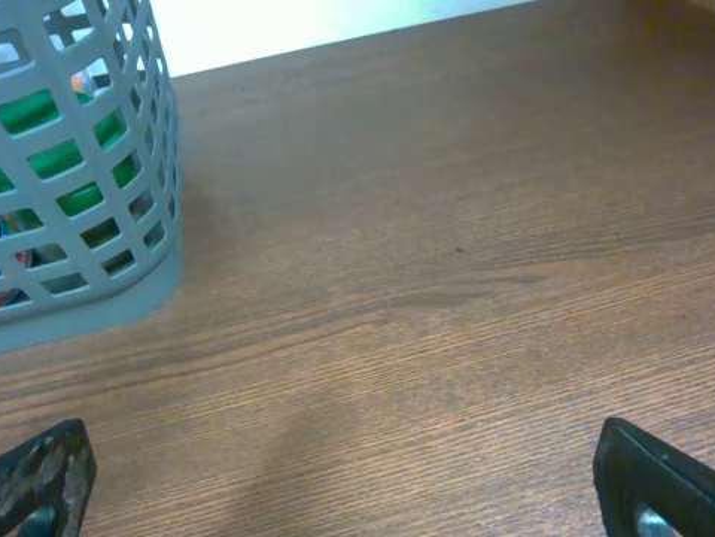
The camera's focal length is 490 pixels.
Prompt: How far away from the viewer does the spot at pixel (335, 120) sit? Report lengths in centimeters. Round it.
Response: 45 cm.

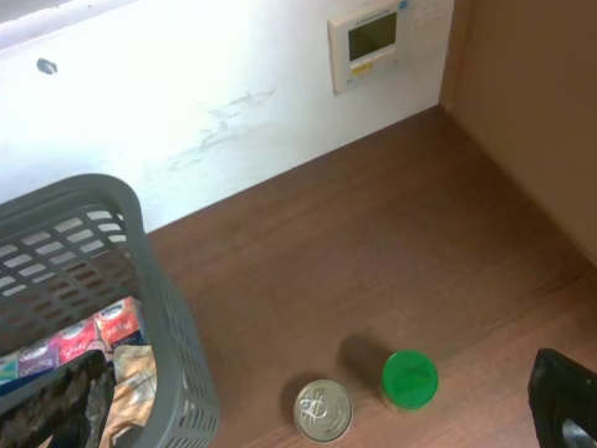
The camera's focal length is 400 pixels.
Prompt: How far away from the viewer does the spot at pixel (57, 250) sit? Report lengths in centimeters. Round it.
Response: 48 cm.

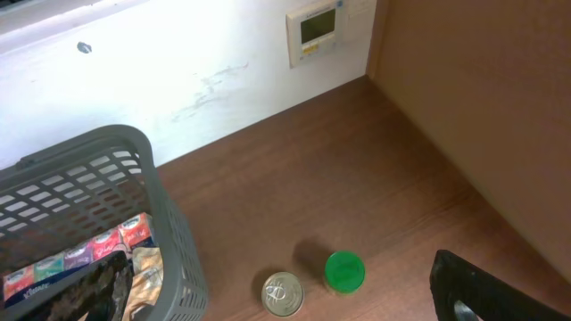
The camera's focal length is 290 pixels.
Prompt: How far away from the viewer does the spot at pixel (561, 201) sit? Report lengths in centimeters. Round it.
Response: 46 cm.

